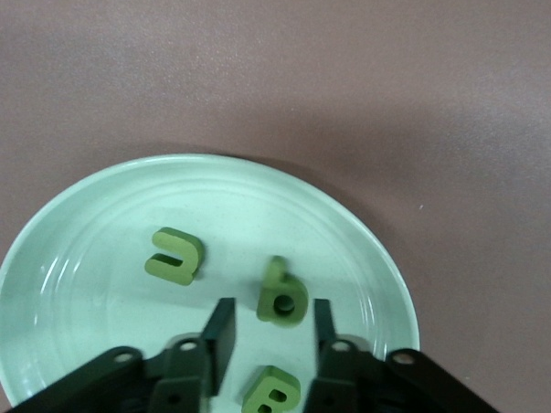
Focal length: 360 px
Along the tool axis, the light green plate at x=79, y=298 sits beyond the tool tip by 17 millimeters.
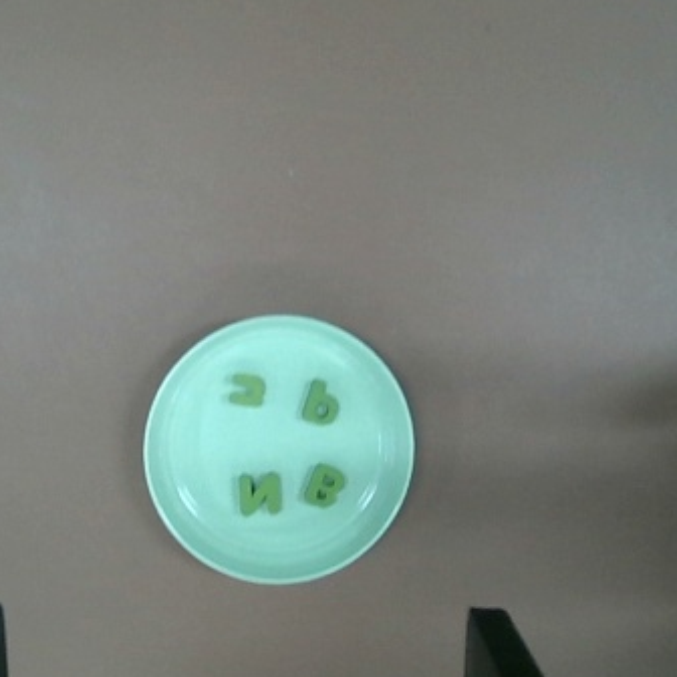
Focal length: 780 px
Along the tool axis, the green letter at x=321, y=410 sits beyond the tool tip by 432 millimeters.
